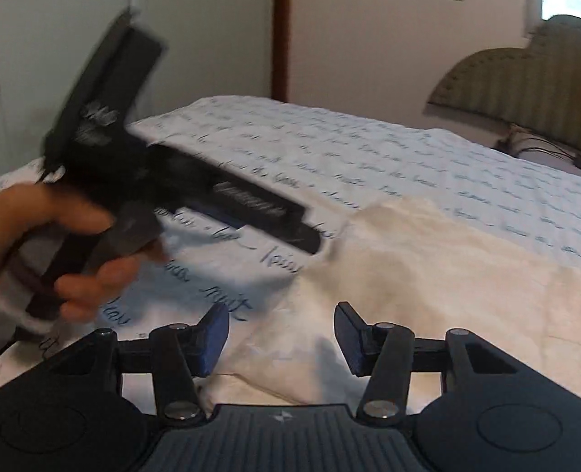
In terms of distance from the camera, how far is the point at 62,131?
11.8 centimetres

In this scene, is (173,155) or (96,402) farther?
(173,155)

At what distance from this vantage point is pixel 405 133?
657 mm

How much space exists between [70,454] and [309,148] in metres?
0.526

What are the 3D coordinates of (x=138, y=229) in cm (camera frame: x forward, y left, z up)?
(17.4, 8.3, 0.3)

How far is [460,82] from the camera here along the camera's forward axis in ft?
3.930

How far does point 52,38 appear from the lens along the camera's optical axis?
2.054ft

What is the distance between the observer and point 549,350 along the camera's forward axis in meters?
0.197

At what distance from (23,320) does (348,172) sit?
16.33 inches

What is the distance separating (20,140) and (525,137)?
5.470 feet

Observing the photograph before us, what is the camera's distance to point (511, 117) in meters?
1.134

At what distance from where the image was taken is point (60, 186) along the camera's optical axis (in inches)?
5.28

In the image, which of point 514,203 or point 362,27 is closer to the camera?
point 514,203

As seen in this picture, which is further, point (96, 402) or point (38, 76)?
point (38, 76)

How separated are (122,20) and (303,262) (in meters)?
0.204

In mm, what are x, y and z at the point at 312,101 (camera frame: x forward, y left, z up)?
(1643, -112, 686)

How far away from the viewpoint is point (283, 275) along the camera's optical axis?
0.250m

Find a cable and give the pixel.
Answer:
(559,154)
